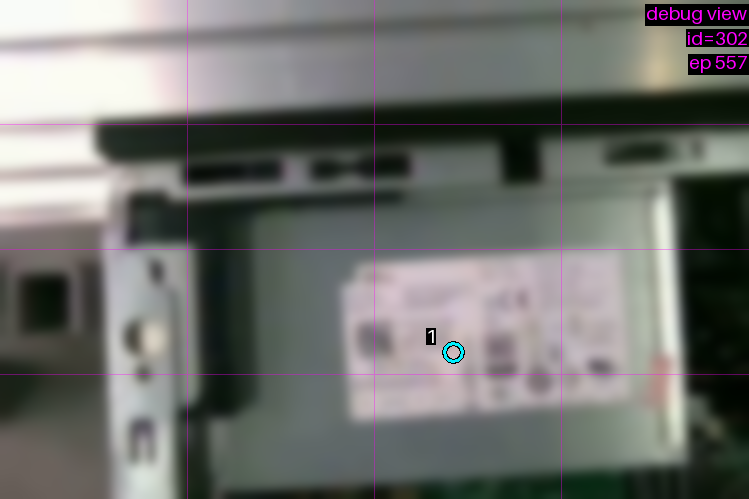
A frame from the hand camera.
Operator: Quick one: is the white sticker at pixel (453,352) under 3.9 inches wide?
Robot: Yes.
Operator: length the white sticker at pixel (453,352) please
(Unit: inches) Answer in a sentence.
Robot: I'd say 3.0 inches.
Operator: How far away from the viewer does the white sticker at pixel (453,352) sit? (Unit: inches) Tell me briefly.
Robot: 8.7 inches.
